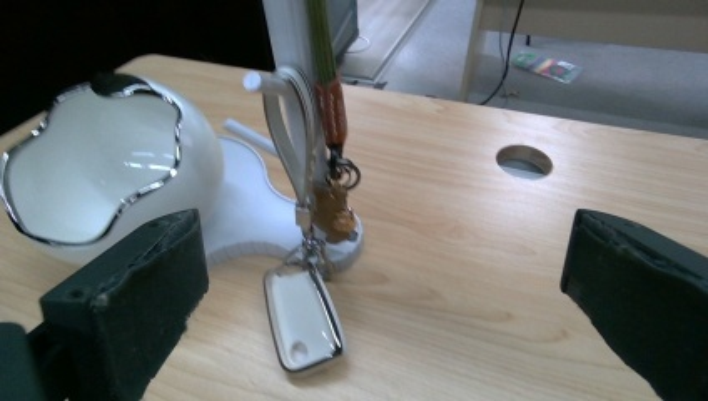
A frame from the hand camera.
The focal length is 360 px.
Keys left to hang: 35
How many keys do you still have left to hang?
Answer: 35 keys
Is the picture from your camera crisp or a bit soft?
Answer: It is a bit soft and grainy, though the main objects are still easy to make out.
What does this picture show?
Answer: It shows a white key fob hanging from a white stand on a wooden desk, seen between two dark gripper fingers.
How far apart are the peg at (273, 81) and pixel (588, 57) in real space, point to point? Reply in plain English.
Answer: Roughly 218.3 cm.
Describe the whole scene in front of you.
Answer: A white stand with short pegs sits on a light wood-grain desk, with key straps and a white key fob hanging from it. To the left is a rounded white object with wavy, shiny silver trim. Dark gripper fingers show at both sides, and beyond the desk there is a grey floor with a colourful packet-like item on it.
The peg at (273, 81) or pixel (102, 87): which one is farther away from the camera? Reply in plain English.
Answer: Pixel (102, 87) is further.
